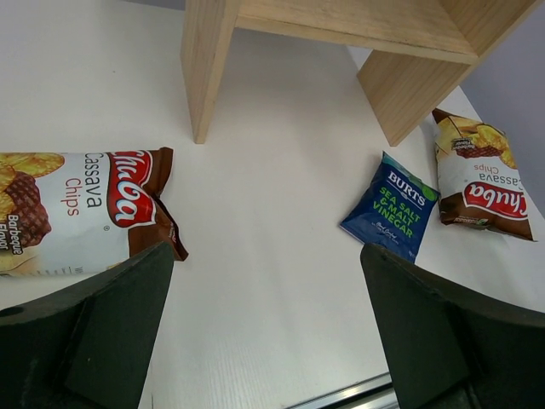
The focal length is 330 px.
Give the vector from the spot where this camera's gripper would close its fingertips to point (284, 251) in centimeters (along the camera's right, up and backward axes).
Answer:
(1.7, -4.3, -32.0)

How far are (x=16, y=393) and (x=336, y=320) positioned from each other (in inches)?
16.65

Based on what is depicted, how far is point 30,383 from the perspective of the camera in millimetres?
63

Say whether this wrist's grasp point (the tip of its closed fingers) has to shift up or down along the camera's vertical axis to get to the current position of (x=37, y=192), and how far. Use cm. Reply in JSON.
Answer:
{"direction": "up", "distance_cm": 3.4}

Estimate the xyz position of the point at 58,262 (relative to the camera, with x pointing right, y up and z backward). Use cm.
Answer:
(-21.5, -5.5, -32.8)

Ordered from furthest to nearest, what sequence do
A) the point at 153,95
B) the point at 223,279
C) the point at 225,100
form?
the point at 225,100 → the point at 153,95 → the point at 223,279

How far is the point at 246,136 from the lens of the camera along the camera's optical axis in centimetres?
54.6

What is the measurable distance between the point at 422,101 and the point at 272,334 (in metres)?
0.47

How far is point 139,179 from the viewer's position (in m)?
0.37

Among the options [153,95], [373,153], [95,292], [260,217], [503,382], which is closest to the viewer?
[503,382]

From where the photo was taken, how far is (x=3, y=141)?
412 mm

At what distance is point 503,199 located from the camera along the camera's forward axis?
574 millimetres

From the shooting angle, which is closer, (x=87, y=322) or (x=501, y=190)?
(x=87, y=322)

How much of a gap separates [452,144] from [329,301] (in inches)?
16.09

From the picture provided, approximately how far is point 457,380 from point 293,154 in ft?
1.65

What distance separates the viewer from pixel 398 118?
636 mm

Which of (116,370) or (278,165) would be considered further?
(278,165)

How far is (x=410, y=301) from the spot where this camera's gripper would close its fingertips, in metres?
0.07

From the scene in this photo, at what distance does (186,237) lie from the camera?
0.43 metres

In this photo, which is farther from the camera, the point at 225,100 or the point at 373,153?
the point at 373,153

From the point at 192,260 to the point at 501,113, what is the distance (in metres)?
0.88

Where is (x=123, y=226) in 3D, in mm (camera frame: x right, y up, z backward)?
(-156, -19, -343)

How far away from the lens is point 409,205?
0.55 meters

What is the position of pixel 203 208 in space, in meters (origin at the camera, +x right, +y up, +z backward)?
(-0.098, -0.001, -0.459)

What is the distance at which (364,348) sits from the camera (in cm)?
44.0

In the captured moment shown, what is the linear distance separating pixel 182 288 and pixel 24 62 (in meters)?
0.40

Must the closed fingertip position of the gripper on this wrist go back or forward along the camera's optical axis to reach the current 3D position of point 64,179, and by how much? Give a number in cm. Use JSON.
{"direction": "forward", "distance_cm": 17.8}
